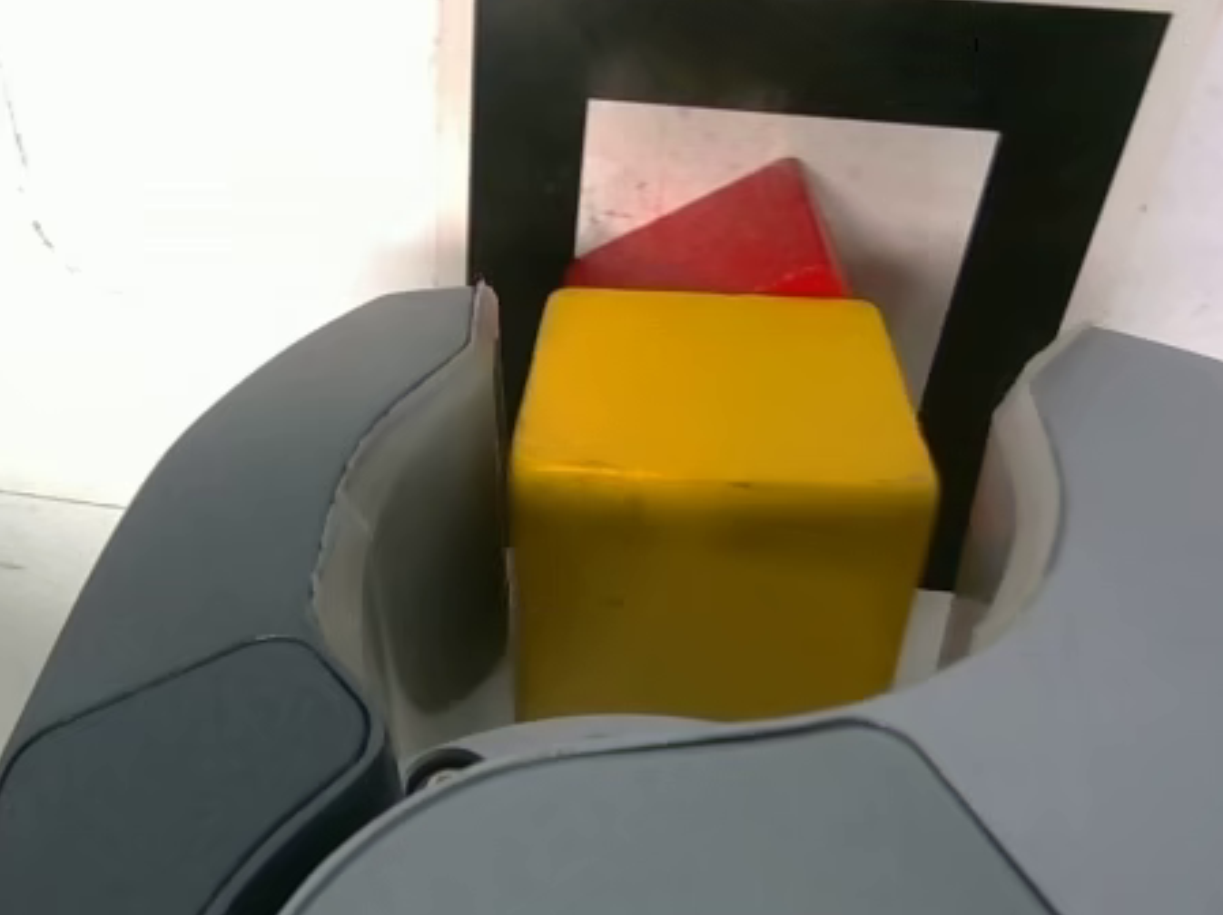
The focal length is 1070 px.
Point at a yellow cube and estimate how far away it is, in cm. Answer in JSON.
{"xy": [725, 475], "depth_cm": 10.1}
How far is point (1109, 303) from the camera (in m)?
0.17
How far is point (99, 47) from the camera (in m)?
0.17
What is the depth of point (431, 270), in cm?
18.3
